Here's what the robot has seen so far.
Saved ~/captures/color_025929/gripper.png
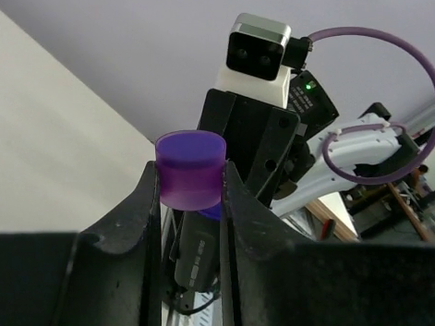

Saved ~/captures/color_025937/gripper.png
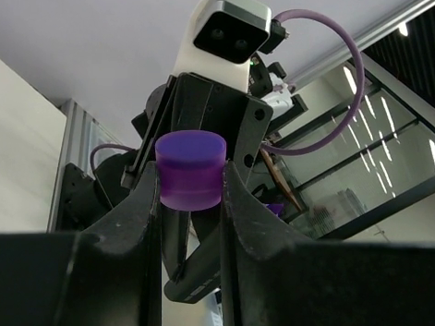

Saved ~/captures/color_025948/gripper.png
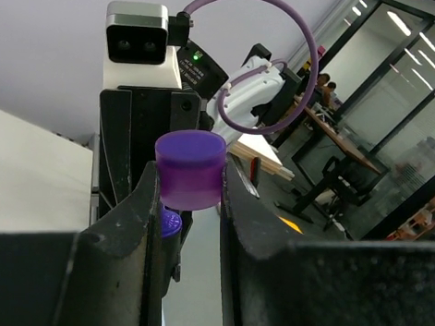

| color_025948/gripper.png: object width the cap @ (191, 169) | 0.9 in |
